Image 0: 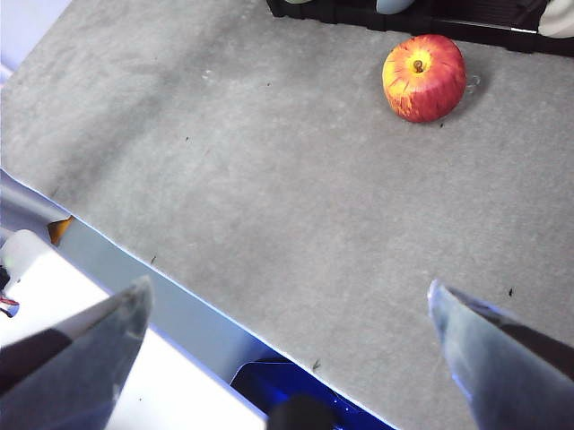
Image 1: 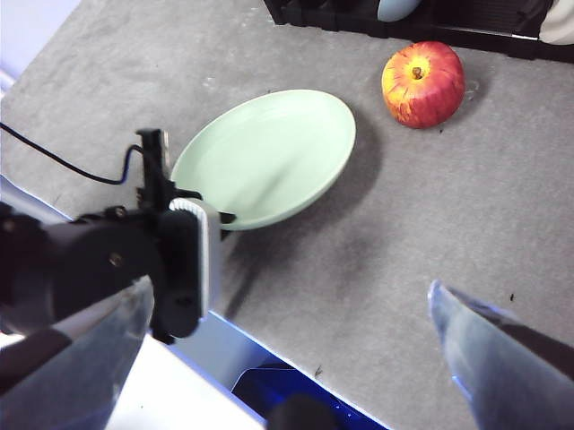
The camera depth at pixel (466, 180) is 356 millimeters.
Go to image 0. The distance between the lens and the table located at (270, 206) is 418 millimeters.
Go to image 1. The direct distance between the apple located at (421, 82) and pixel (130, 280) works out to 275 millimeters.
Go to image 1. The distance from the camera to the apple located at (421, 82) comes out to 343 millimeters.
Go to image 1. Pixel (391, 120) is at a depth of 412 millimeters.
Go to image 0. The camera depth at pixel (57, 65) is 700 millimeters.
